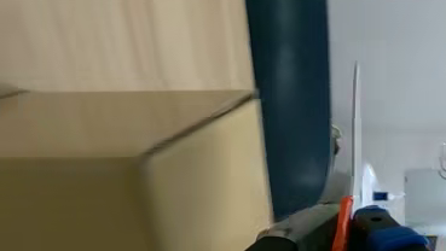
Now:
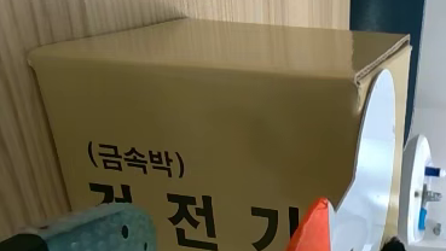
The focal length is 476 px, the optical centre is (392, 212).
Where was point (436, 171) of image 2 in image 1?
[384, 196]
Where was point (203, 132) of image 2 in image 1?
[2, 220]
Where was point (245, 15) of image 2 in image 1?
[110, 78]
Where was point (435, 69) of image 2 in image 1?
[372, 95]
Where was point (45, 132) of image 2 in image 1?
out of view
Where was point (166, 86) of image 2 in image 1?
out of view
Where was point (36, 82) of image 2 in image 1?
out of view
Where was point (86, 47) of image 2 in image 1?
out of view
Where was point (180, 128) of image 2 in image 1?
out of view
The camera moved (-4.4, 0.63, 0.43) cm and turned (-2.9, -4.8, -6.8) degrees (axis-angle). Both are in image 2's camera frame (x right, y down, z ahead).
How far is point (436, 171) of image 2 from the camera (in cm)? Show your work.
Same point in image 1: (384, 196)
Lens distortion: small
Corrected for the turn = (384, 196) rotated by (2.9, 4.8, 6.8) degrees = (427, 173)
Disparity in x = 427 - 436 = -9 px, too small to triangulate
Estimated depth ≈ 290.2 cm
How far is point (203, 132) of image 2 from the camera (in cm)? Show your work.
Same point in image 1: (2, 220)
Lens distortion: too large to triangulate
Estimated depth ≈ 13.8 cm
